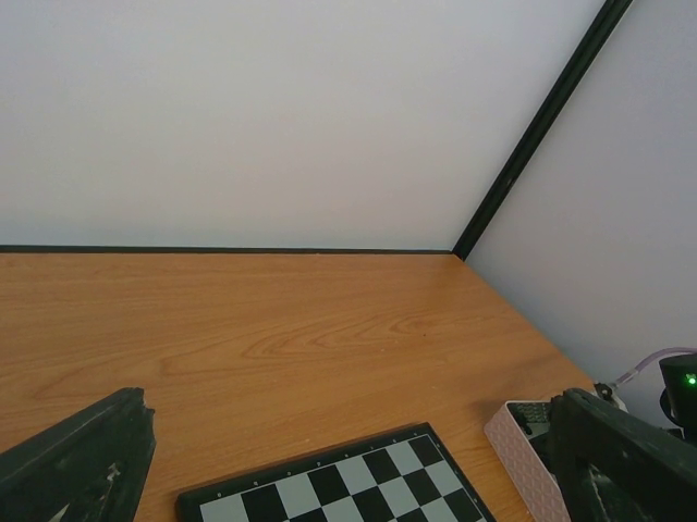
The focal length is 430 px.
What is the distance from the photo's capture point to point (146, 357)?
439 mm

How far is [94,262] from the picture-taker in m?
0.521

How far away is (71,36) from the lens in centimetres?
42.8

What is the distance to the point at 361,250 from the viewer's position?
0.862 metres

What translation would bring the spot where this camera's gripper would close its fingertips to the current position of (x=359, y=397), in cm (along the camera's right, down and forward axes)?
(1.6, 12.6, 41.2)

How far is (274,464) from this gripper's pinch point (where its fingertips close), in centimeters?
34.5

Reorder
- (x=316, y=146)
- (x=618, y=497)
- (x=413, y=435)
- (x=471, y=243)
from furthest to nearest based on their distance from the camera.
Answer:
(x=471, y=243) → (x=316, y=146) → (x=413, y=435) → (x=618, y=497)

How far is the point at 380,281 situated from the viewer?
752 mm

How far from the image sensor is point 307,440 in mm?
430

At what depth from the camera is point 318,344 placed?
1.825 ft

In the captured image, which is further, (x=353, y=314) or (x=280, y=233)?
(x=280, y=233)

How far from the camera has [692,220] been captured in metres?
0.695

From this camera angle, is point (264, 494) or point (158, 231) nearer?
point (264, 494)

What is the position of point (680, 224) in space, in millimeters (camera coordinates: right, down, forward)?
(563, -63, 708)

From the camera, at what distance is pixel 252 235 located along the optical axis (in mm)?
708

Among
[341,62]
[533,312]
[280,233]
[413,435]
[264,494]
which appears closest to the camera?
[264,494]

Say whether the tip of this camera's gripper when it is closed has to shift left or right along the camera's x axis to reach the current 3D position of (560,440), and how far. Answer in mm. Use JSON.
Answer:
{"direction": "right", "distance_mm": 47}

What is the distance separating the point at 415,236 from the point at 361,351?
0.424 m

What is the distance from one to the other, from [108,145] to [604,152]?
83.0 centimetres

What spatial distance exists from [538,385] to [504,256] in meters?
0.362

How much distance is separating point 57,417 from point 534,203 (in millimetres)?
887

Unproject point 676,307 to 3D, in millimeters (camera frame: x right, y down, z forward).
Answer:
(559, 76, 710)

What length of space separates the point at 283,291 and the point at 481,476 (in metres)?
0.345

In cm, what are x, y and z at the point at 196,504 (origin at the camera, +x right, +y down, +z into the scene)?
(-11.5, 18.7, 32.7)

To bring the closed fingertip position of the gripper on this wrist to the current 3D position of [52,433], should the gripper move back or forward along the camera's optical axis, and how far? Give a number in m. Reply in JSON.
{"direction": "back", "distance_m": 0.023}

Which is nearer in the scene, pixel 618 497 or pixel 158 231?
pixel 618 497

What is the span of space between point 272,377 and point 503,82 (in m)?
0.659
